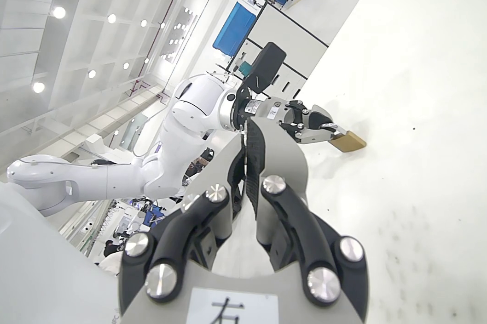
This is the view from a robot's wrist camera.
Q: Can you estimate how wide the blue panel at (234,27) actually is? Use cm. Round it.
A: 22 centimetres.
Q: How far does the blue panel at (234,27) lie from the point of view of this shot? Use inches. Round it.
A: 77 inches.
